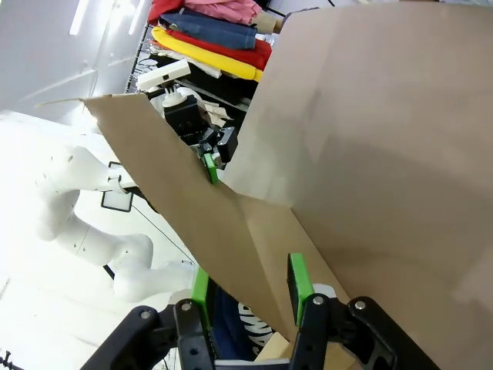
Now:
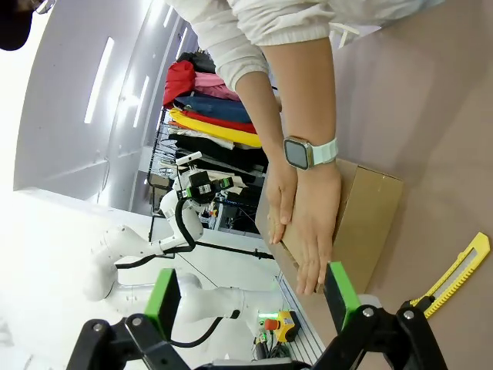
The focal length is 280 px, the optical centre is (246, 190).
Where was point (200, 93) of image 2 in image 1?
[191, 10]
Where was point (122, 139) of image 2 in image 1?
[114, 47]
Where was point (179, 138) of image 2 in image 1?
[160, 59]
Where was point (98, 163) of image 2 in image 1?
[85, 73]
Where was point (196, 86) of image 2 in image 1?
[187, 3]
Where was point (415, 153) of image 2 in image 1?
[422, 318]
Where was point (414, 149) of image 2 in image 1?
[424, 310]
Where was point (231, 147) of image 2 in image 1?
[217, 75]
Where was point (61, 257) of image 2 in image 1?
[29, 186]
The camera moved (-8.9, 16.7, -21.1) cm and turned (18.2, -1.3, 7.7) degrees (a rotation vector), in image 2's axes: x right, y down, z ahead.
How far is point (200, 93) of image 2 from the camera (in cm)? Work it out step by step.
In image 1: (191, 10)
Lens distortion: too large to triangulate
Estimated depth: about 201.4 cm
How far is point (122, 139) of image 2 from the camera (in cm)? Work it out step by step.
In image 1: (114, 47)
Lens distortion: too large to triangulate
Estimated depth: about 455.1 cm
